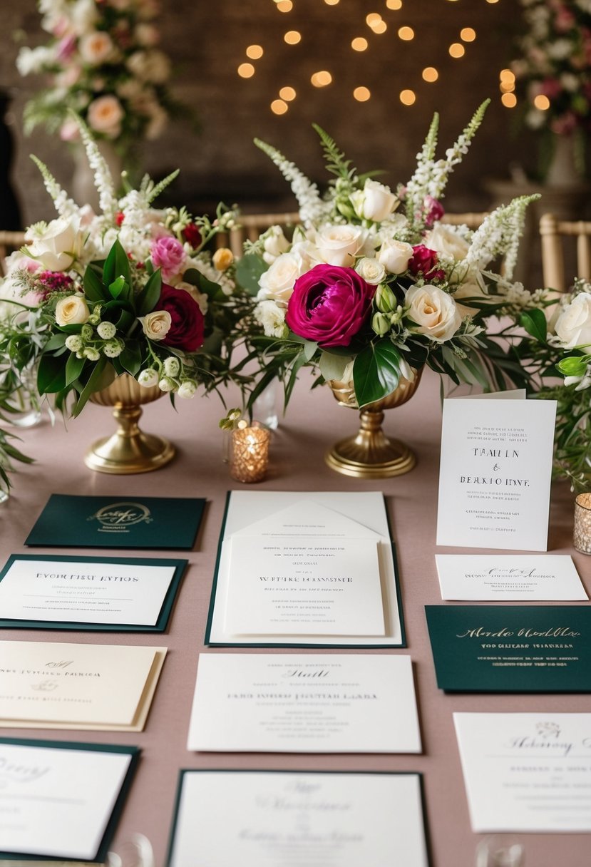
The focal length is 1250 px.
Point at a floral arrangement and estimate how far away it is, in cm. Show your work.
Pixel: (385, 280)
Opposite edges: (242, 280), (535, 296)
Size in the image = √((535 - 242)² + (296 - 280)²) = 293 px
Real size ≈ 30.9 cm
Distance = focal length · real size / size in the image = 1250 · 30.9 / 293 = 131.8 cm
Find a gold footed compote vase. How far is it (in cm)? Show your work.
Pixel: (372, 436)
Opposite edges: (363, 478), (401, 379)
Size in the image = √((401 - 363)² + (478 - 379)²) = 106 px
Real size ≈ 12.3 cm
Distance = focal length · real size / size in the image = 1250 · 12.3 / 106 = 145.0 cm
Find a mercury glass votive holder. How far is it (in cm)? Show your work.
Pixel: (249, 453)
Opposite edges: (246, 482), (253, 422)
Size in the image = √((253 - 246)² + (482 - 422)²) = 60 px
Real size ≈ 6.8 cm
Distance = focal length · real size / size in the image = 1250 · 6.8 / 60 = 141.7 cm
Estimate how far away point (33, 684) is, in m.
1.111
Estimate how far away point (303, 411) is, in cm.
160.9
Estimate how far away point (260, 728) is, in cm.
106.5
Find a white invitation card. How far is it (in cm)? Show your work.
Pixel: (305, 705)
Opposite edges: (194, 703), (416, 705)
Size in the image = √((416 - 194)² + (705 - 703)²) = 222 px
Real size ≈ 19.3 cm
Distance = focal length · real size / size in the image = 1250 · 19.3 / 222 = 108.7 cm
